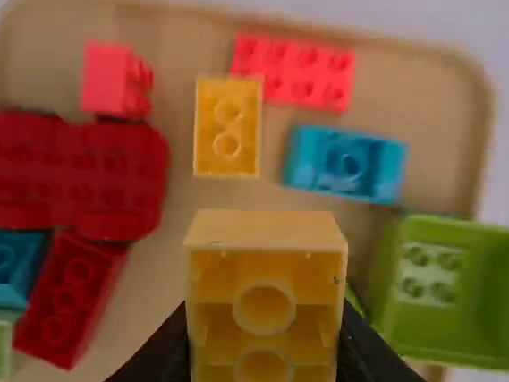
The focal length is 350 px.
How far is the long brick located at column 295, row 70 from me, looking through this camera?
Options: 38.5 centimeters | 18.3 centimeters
18.3 centimeters
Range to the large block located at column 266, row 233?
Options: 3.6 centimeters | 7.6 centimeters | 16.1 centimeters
7.6 centimeters
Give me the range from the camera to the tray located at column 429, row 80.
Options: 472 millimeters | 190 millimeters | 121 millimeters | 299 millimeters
190 millimeters
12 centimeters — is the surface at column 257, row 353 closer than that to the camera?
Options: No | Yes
Yes
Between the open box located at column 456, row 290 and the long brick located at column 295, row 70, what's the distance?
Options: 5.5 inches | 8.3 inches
5.5 inches
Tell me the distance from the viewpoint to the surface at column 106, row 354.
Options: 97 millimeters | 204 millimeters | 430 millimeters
204 millimeters
